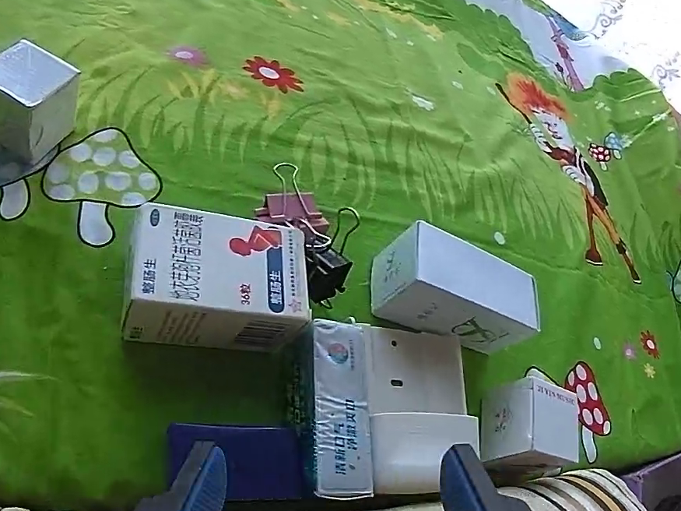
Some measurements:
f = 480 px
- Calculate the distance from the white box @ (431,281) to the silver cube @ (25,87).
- 0.20 metres
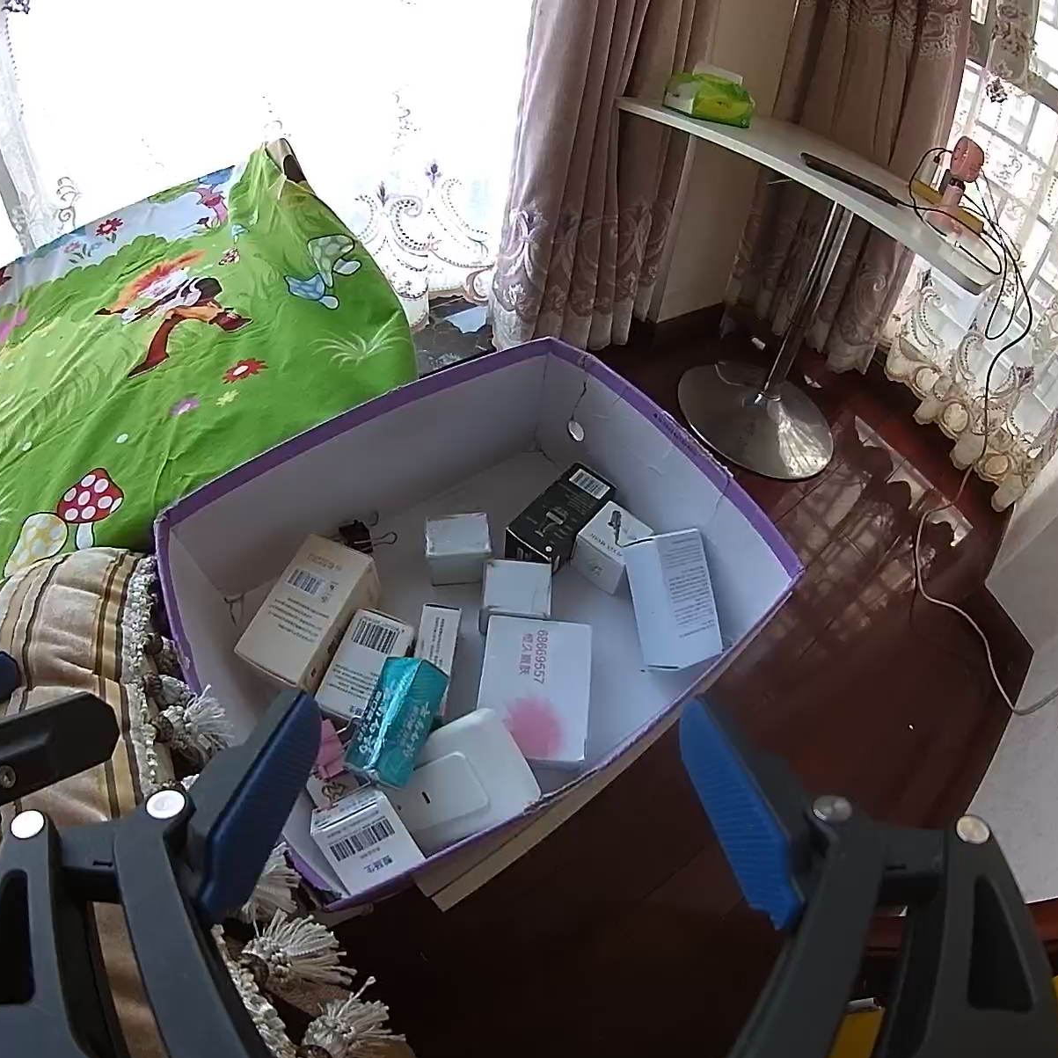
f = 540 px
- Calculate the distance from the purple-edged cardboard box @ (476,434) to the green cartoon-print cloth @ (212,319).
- 0.27 metres
